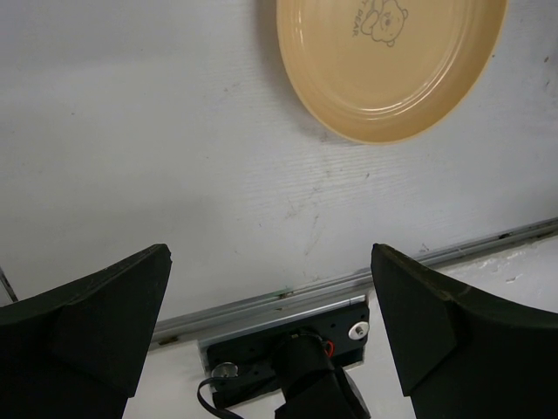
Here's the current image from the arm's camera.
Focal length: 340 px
Find a yellow-orange plate. Give the pixel, then the depth in millimetres. Answer: x=388, y=61, 288 mm
